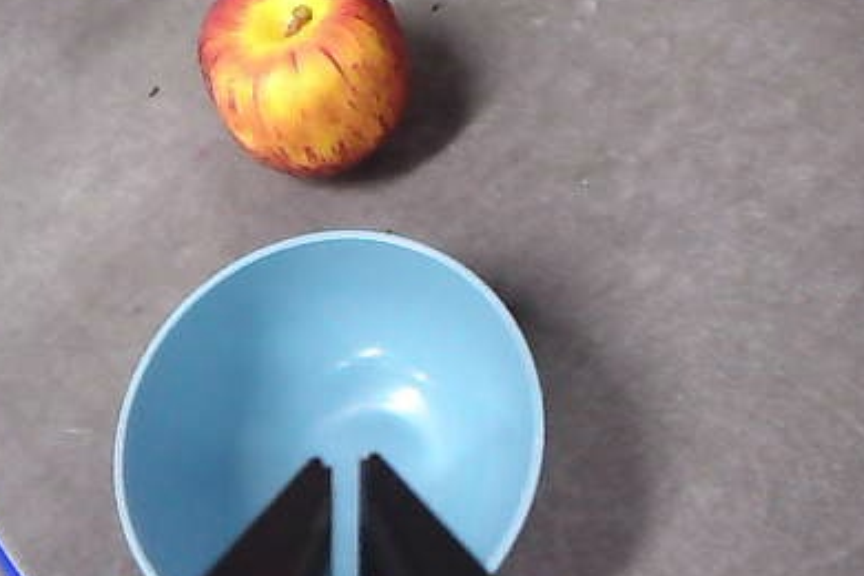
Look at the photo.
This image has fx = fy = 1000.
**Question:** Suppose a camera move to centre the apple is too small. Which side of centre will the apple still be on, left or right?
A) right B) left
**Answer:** B) left

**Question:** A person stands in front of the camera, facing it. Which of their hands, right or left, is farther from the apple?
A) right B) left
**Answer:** B) left

